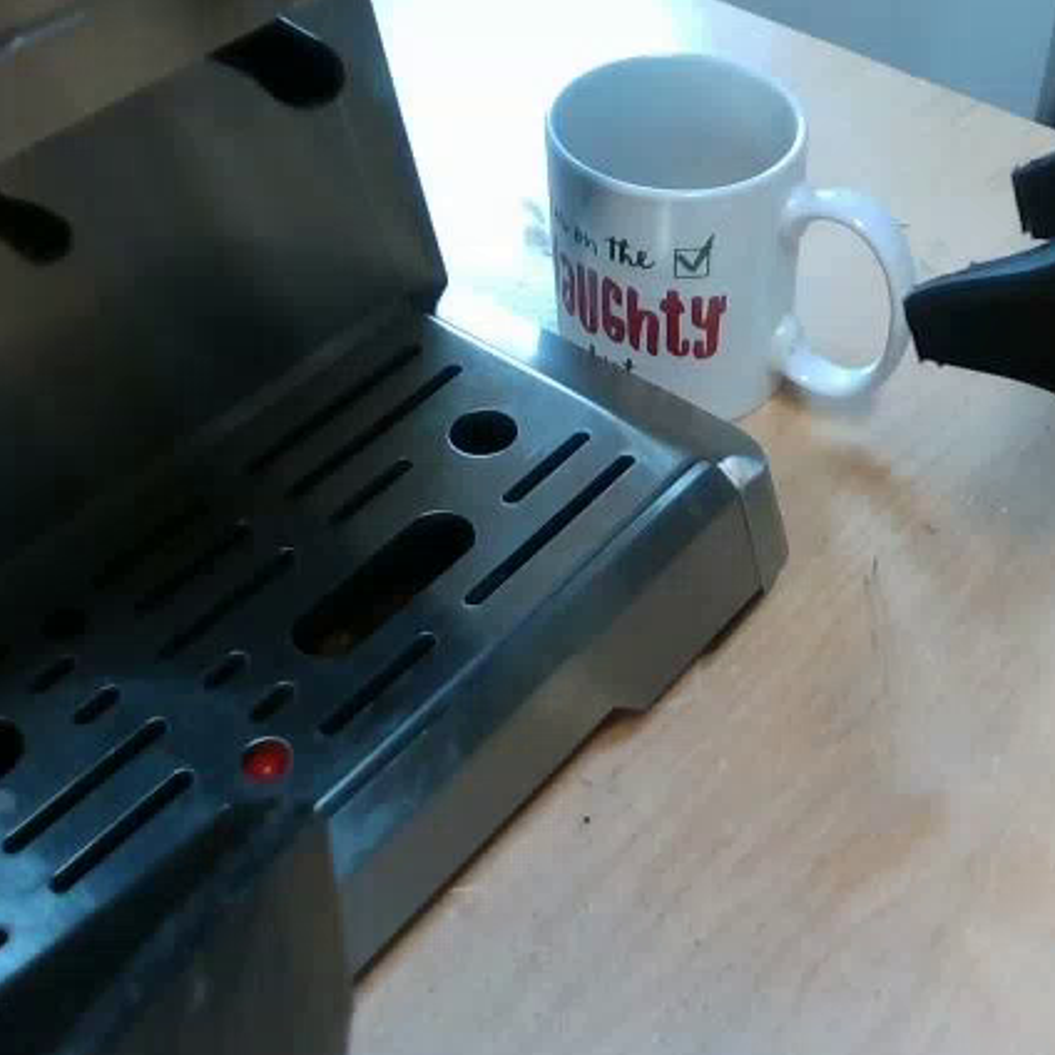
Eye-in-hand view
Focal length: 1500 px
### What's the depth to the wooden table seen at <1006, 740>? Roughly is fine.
424 mm

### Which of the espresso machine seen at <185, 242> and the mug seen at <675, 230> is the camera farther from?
The mug

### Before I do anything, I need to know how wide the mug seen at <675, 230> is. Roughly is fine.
107 mm

